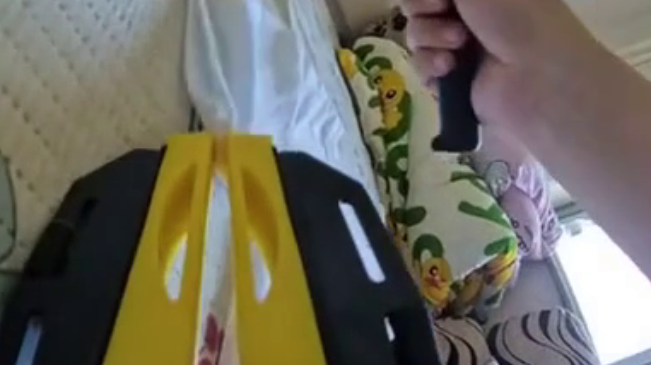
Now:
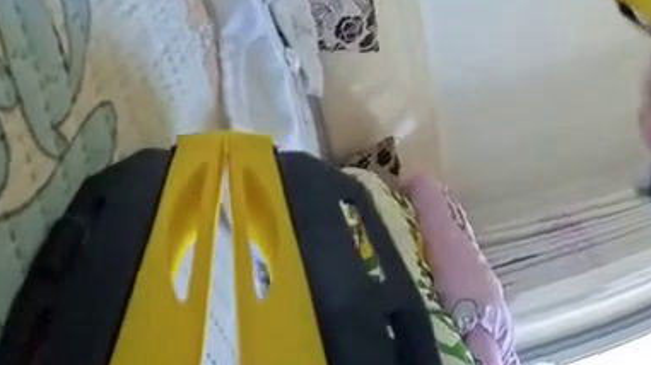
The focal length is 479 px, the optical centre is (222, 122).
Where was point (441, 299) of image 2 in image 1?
[473, 165]
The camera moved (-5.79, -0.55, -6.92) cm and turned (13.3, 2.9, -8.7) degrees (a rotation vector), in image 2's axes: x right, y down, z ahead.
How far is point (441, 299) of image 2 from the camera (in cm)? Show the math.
Same point in image 1: (473, 165)
Lens distortion: too large to triangulate
Estimated depth ≈ 200.4 cm
